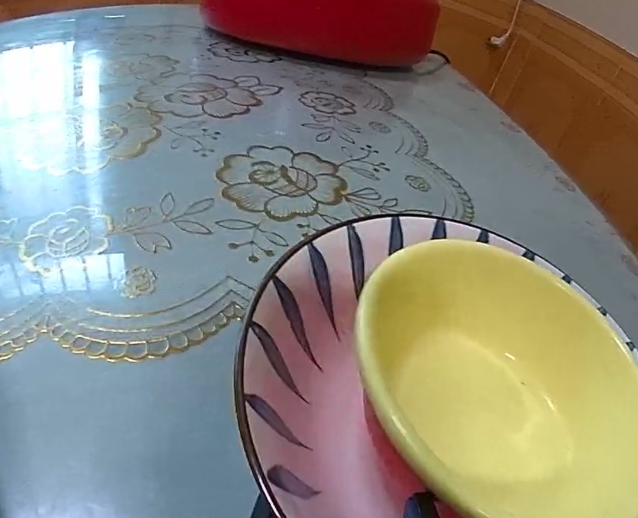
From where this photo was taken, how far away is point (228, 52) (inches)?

20.2 inches

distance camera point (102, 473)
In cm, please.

14.3 centimeters

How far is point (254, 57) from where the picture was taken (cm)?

51.4 centimeters

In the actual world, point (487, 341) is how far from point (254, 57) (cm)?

46.6 centimeters

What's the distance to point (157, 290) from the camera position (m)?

0.216 meters

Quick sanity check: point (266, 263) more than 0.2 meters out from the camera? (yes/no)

Yes

